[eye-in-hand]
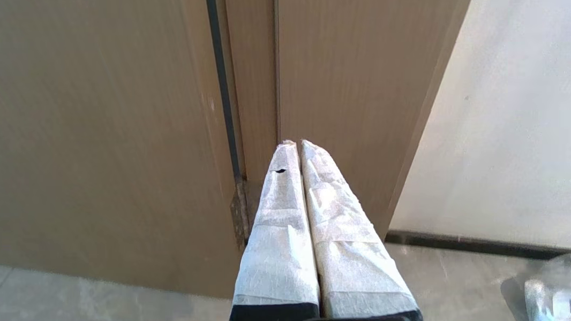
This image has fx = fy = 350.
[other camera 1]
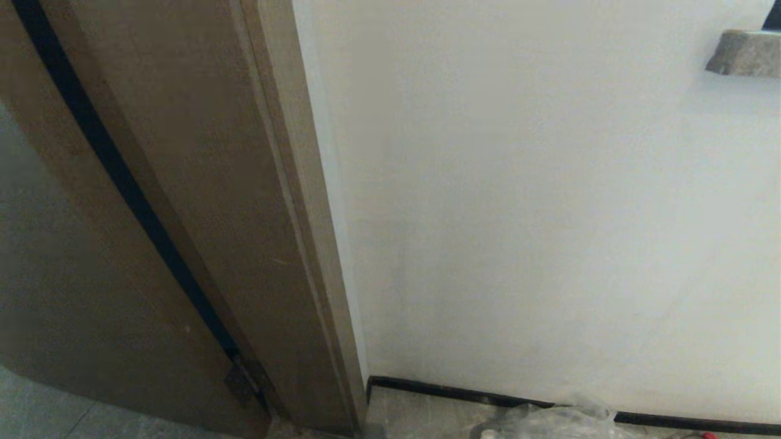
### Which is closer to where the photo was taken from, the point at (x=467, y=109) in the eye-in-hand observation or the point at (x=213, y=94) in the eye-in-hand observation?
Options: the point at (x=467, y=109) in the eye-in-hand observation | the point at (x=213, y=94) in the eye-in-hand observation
the point at (x=213, y=94) in the eye-in-hand observation

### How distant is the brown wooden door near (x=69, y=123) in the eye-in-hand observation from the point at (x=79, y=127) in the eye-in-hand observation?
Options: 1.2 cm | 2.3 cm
1.2 cm

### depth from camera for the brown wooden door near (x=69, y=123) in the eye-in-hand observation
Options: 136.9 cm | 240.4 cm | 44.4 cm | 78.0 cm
44.4 cm

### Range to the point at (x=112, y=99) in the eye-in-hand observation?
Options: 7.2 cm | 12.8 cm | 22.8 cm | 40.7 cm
40.7 cm

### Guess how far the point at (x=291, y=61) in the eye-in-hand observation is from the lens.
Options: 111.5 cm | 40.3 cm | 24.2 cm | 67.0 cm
40.3 cm

